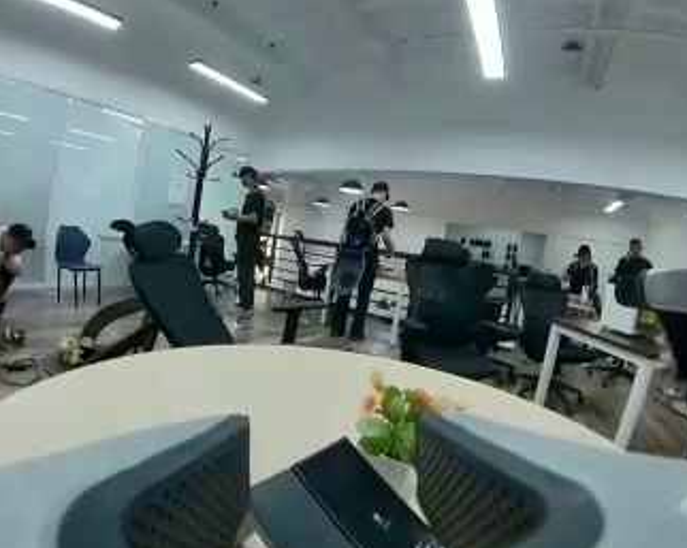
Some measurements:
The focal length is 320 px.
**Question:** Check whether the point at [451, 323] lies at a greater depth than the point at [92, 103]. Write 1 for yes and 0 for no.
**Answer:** 0

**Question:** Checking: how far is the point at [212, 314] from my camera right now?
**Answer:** about 1.26 metres

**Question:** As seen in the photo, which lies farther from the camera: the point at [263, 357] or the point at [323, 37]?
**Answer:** the point at [323, 37]

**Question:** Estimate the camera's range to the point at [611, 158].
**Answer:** about 3.02 metres

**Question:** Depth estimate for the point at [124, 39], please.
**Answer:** about 3.07 metres

